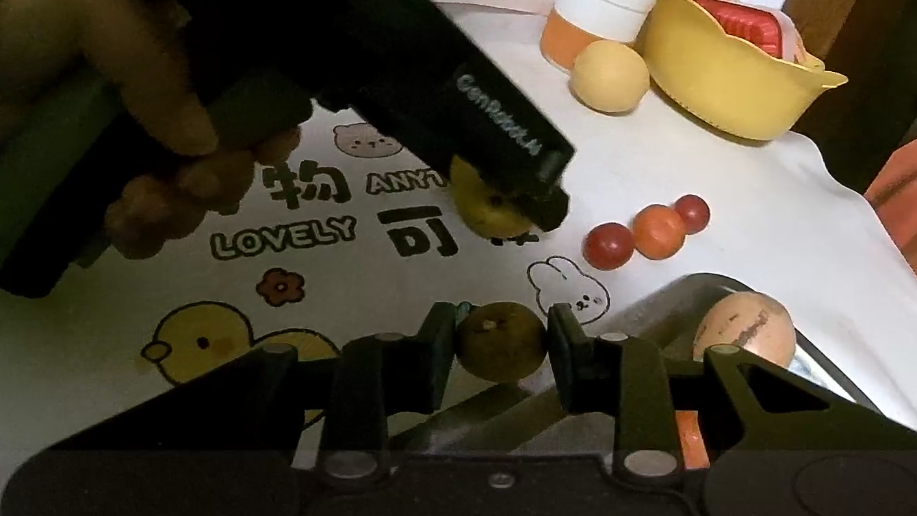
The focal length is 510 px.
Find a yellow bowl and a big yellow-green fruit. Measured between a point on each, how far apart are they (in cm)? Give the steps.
Yellow bowl: pixel (752, 94), depth ~ 38.8 cm
Big yellow-green fruit: pixel (501, 338), depth ~ 13.0 cm
Offset in the image plane ~ 24.4 cm
Depth offset = 38.8 - 13.0 = 25.8 cm
Straight-line distance = sqrt(offset in the image plane**2 + depth offset**2) = sqrt(24.4**2 + 25.8**2) = 35.5 cm
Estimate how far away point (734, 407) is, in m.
0.07
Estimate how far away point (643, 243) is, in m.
0.27
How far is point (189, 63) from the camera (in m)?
0.11
